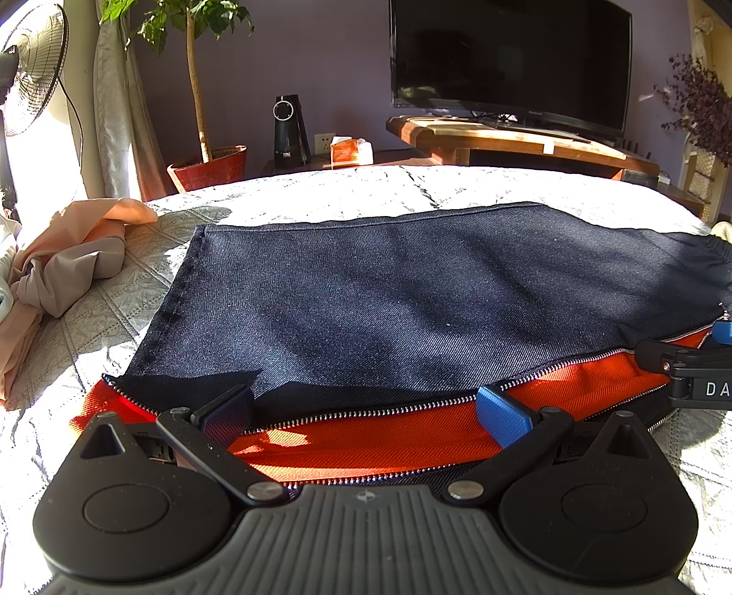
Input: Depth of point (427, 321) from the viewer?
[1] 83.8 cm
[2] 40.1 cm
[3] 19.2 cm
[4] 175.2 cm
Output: 3
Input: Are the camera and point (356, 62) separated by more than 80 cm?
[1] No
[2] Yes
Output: 2
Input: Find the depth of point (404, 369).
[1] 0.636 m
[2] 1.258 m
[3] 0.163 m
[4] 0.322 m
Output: 3
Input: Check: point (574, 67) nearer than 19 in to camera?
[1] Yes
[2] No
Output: 2
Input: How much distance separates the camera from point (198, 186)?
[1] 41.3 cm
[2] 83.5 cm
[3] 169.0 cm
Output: 2
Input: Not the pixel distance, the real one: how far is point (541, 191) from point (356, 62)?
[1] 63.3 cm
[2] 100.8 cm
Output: 2
